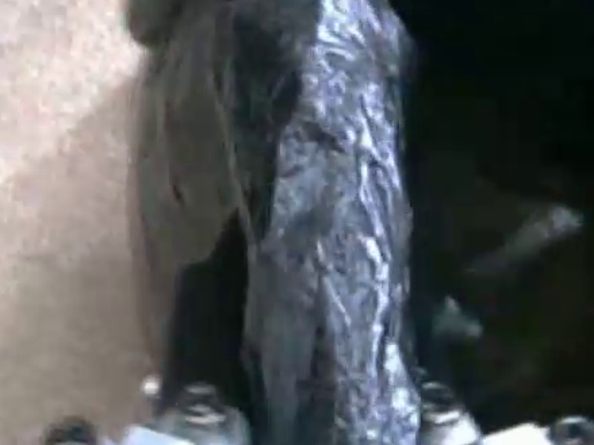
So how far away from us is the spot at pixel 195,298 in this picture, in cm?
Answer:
11.7
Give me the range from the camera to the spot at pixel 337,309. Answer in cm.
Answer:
9.2
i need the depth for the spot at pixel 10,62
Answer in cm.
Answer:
31.6
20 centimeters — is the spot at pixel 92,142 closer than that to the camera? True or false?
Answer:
false
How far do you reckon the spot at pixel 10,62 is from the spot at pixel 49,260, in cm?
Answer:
8.0
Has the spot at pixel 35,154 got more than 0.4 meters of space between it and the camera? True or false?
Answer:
false
